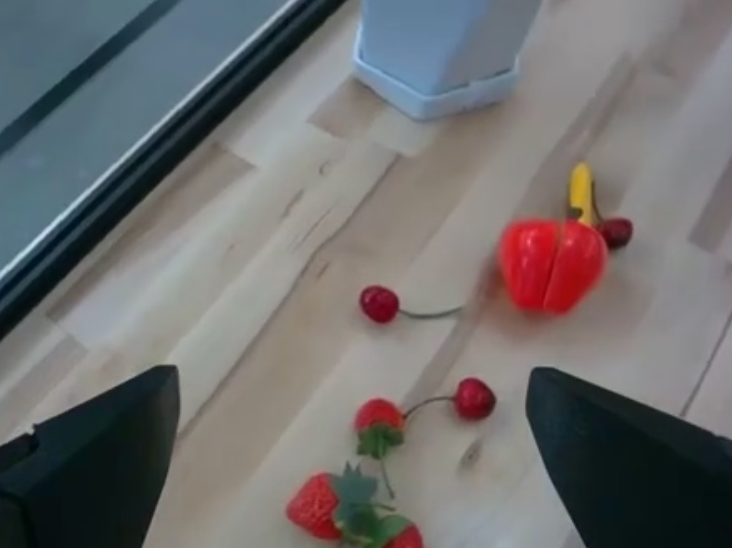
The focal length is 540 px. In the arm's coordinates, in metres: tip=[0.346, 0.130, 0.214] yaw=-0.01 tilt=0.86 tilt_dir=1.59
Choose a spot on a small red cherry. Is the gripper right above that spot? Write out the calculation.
Small red cherry: pixel (614, 229)
Spot straight below the gripper: (343, 512)
Offset right in the picture ≈ 0.174 m
Offset up in the picture ≈ 0.163 m
Picture right, in the arm's axes = (cos(yaw), sin(yaw)) = (cos(-0.01), sin(-0.01)) = (1.000, -0.010)
Picture up, in the arm's axes = (-sin(yaw), cos(yaw)) = (0.010, 1.000)
Move = offset right × picture right + offset up × picture up = 0.174 × (1.000, -0.010) + 0.163 × (0.010, 1.000) = (0.176, 0.161) m
New position = tip + move = (0.346, 0.130) + (0.176, 0.161) = (0.522, 0.291) m
Length of the move = √(0.176² + 0.161²) = 0.239 m
Lined up (within 0.02 m)? 0.239 ≥ 0.02, so no
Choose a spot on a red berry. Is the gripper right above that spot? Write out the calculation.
Red berry: pixel (377, 300)
Spot straight below the gripper: (343, 512)
Offset right in the picture ≈ 0.025 m
Offset up in the picture ≈ 0.118 m
Picture right, in the arm's axes = (cos(yaw), sin(yaw)) = (cos(-0.01), sin(-0.01)) = (1.000, -0.010)
Picture up, in the arm's axes = (-sin(yaw), cos(yaw)) = (0.010, 1.000)
Move = offset right × picture right + offset up × picture up = 0.025 × (1.000, -0.010) + 0.118 × (0.010, 1.000) = (0.026, 0.118) m
New position = tip + move = (0.346, 0.130) + (0.026, 0.118) = (0.372, 0.248) m
Length of the move = √(0.026² + 0.118²) = 0.121 m
Lined up (within 0.02 m)? 0.121 ≥ 0.02, so no
